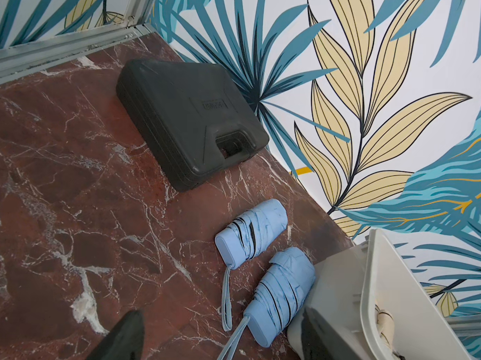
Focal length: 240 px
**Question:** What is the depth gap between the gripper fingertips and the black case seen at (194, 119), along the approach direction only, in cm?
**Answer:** about 29.7 centimeters

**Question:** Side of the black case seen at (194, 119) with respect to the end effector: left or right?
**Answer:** left

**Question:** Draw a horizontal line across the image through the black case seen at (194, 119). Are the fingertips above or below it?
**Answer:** below

